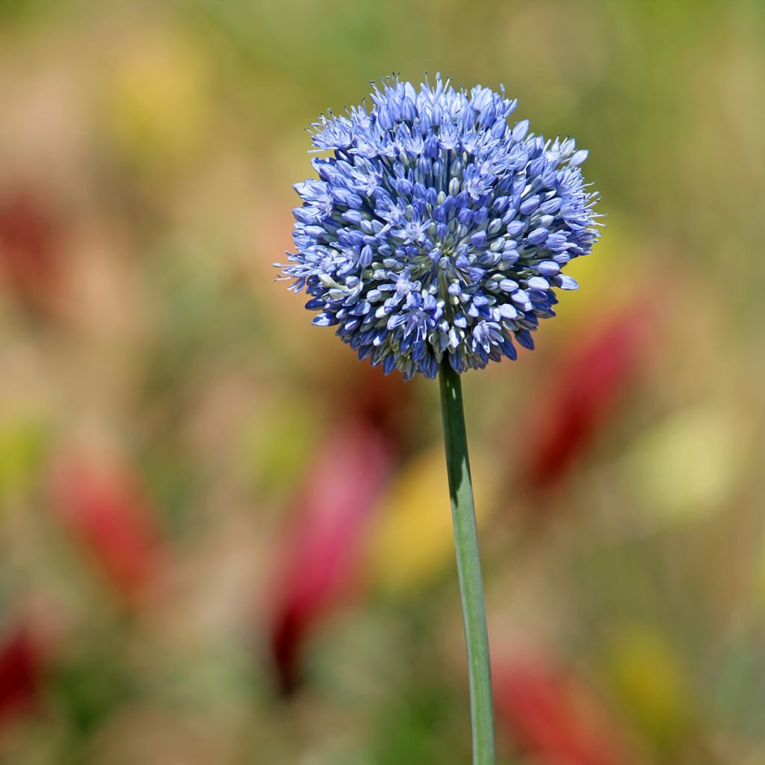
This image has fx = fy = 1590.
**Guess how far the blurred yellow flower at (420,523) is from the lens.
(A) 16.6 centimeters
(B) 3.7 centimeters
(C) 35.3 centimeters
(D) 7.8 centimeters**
(C)

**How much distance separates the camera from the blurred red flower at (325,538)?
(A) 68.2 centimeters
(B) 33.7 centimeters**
(B)

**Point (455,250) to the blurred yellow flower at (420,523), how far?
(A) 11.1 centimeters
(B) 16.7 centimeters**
(B)

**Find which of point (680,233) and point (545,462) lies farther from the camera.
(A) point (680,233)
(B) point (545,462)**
(A)

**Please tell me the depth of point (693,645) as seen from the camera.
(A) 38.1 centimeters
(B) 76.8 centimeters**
(A)

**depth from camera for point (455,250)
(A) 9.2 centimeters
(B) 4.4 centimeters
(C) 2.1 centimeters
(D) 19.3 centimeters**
(D)

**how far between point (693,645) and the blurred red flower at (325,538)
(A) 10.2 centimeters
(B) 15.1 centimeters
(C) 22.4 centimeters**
(A)

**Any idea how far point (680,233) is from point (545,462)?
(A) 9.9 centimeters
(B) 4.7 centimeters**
(A)

